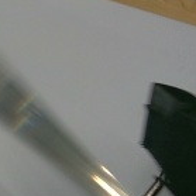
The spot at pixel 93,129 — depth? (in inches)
Roughly 9 inches from the viewpoint.
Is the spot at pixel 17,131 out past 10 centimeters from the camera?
Yes.
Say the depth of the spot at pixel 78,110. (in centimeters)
The spot at pixel 78,110 sits about 25 centimeters away.
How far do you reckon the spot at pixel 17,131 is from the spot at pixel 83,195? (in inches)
Estimated: 3 inches.
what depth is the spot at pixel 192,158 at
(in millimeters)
Maybe 82 millimeters.
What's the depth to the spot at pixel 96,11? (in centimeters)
36 centimeters.
